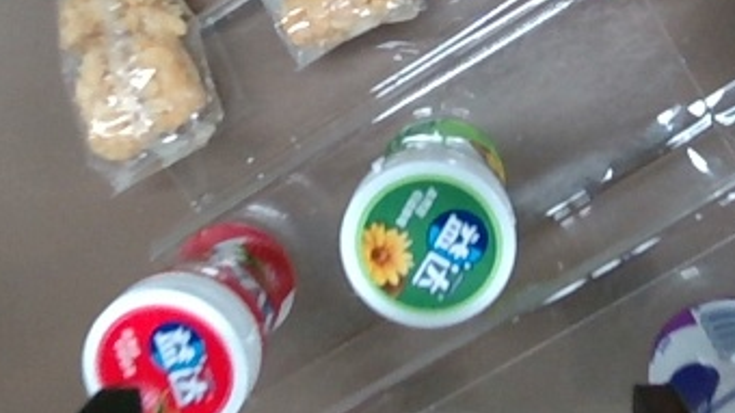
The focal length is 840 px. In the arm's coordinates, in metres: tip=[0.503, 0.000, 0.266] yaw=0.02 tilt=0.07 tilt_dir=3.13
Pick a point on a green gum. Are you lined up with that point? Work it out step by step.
Green gum: pixel (431, 236)
Going straight down, the gripper lands at: (443, 238)
Error right in the image ≈ -0.004 m
Error up in the image ≈ 0.001 m
Image right, in the arm's axes = (cos(yaw), sin(yaw)) = (cos(0.02), sin(0.02)) = (1.000, 0.020)
Image up, in the arm's axes = (-sin(yaw), cos(yaw)) = (-0.020, 1.000)
Move = error right · image right + error up · image up = -0.004 · (1.000, 0.020) + 0.001 · (-0.020, 1.000) = (-0.004, 0.001) m
New position = tip + move = (0.503, 0.000) + (-0.004, 0.001) = (0.499, 0.001) m
Length of the move = √((-0.004)² + 0.001²) = 0.004 m
Lined up (within 0.02 m)? 0.004 < 0.02, so yes
